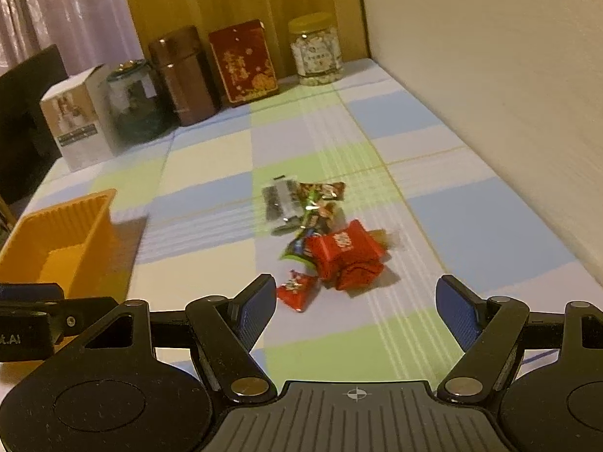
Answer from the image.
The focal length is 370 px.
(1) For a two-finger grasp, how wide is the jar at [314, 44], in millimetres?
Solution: 96 millimetres.
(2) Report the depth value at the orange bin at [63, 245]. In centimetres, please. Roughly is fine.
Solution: 43 centimetres.
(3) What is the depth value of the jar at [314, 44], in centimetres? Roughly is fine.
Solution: 68 centimetres.
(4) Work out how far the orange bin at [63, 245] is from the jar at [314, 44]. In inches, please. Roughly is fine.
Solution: 23 inches.
